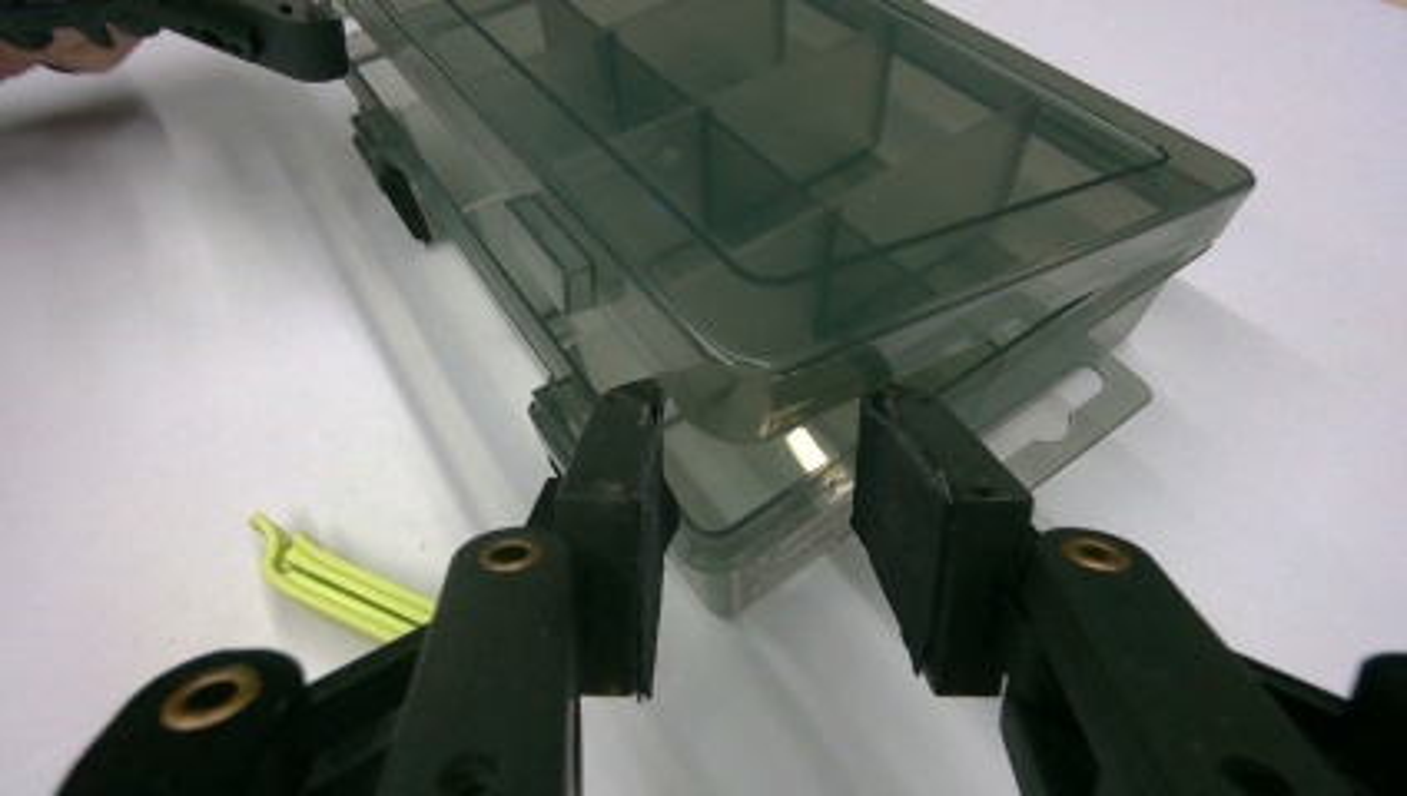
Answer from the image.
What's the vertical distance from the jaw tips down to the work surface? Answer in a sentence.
To bring its tips level with the work surface, the hand must descend 1.9 in.
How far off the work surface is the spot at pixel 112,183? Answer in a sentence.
The spot at pixel 112,183 is 0.0 in above the work surface.
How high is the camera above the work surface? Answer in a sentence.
The lens's height over the work surface is 5.6 in.
